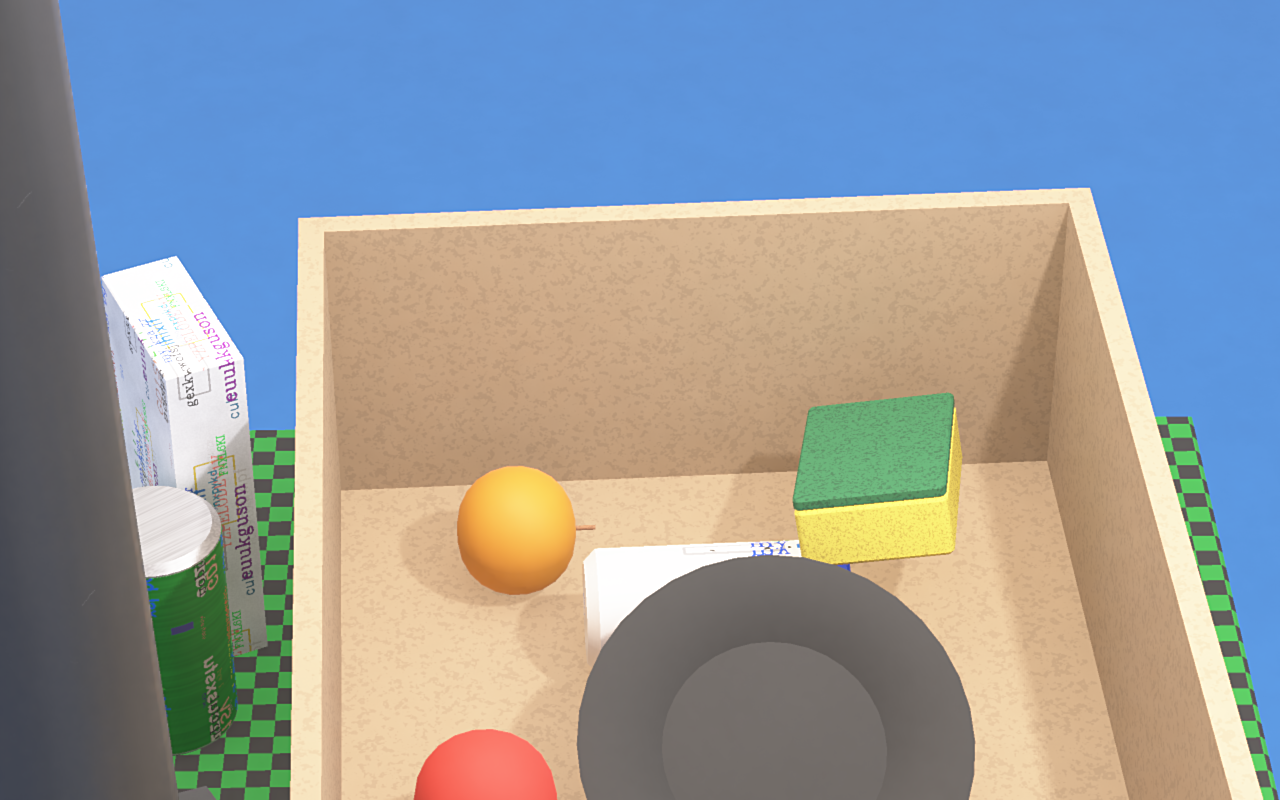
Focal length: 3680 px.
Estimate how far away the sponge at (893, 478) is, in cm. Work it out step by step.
Real span ≈ 8.6 cm
Edge pixels: (794, 488), (960, 472)
Apparent span = √((960 − 794)² + (488 − 472)²) = 167 px
Depth = focal length × real span / apparent span = 3680 × 8.6 / 167 = 189.5 cm
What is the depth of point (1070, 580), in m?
1.880
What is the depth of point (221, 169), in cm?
327.9
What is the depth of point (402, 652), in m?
1.838
